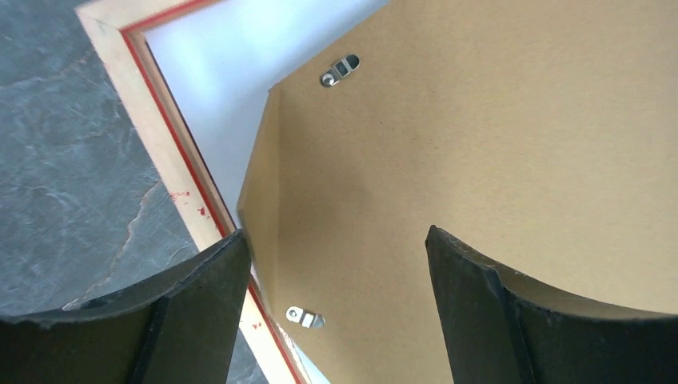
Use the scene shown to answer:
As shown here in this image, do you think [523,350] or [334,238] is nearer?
[523,350]

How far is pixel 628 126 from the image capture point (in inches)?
8.40

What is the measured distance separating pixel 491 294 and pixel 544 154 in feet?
0.525

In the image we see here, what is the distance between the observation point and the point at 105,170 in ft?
0.655

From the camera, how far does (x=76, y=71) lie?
0.188m

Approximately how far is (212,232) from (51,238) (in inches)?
3.79

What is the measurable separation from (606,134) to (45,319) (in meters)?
0.268

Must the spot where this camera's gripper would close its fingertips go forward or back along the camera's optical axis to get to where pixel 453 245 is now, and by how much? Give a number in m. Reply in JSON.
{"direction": "back", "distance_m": 0.029}

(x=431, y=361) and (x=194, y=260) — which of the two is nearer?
(x=194, y=260)

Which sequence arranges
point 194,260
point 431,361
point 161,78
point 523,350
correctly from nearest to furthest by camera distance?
point 523,350
point 194,260
point 161,78
point 431,361

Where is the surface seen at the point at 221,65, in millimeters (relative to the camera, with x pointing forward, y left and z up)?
(193, 69, 72)

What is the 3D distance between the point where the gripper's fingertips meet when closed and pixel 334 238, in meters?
0.058

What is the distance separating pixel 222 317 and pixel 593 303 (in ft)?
0.333

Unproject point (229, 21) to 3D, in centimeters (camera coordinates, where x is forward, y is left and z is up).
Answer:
(18.9, 6.3, 9.5)

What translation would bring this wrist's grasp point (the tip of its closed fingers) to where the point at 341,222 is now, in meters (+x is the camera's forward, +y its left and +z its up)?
(0.056, 0.000, 0.002)

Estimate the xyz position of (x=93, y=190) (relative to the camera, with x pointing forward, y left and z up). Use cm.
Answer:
(20.1, 14.8, 0.2)

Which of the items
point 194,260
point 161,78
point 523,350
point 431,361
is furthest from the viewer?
point 431,361

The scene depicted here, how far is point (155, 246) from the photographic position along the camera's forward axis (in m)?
0.210

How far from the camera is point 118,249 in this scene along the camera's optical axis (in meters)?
0.209

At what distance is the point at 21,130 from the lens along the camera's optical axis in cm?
19.2

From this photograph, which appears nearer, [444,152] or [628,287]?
[444,152]

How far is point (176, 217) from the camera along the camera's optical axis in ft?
0.682

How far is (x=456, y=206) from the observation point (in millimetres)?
212

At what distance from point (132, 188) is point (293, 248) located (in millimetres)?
101

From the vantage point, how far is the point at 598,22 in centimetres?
20.0

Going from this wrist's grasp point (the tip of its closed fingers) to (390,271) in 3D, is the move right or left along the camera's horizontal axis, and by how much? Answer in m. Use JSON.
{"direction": "right", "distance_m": 0.030}

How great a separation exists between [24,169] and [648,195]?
1.251 feet
